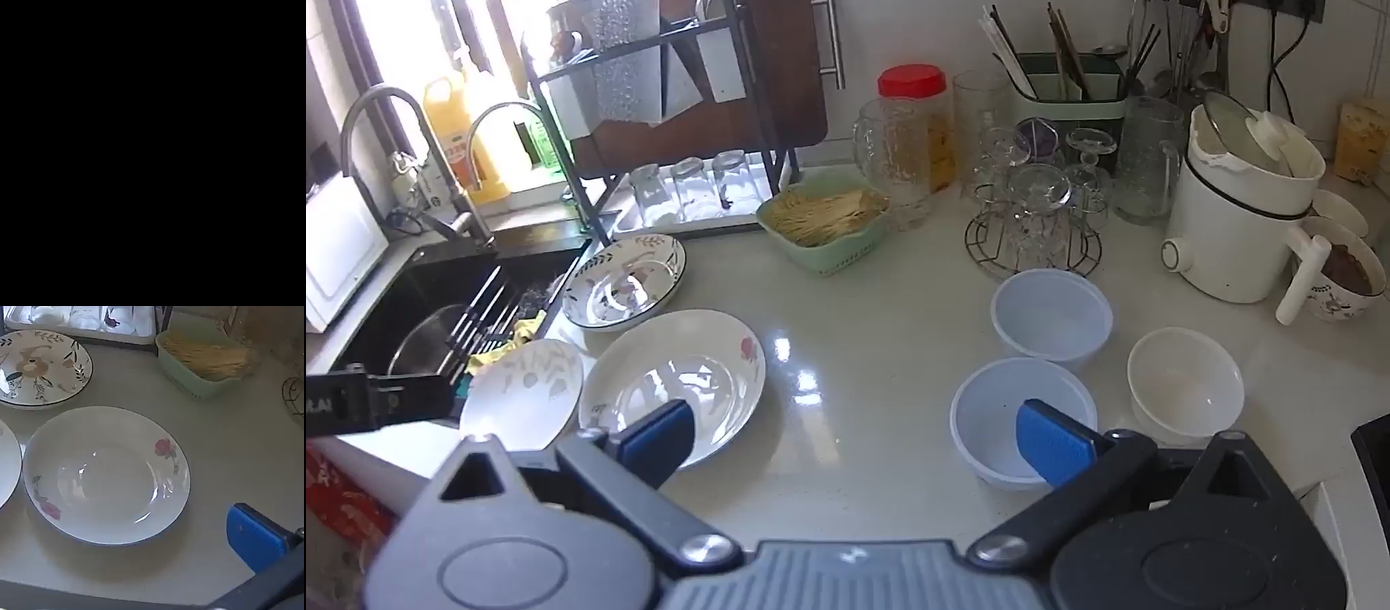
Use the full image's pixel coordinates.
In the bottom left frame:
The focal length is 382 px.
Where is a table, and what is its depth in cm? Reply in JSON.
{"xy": [232, 435], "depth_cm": 55.9}
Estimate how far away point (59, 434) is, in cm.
48.7
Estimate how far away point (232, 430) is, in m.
0.57
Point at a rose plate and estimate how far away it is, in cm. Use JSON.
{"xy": [107, 474], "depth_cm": 47.5}
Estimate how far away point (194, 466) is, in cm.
51.1
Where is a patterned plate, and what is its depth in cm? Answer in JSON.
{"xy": [32, 369], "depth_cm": 59.5}
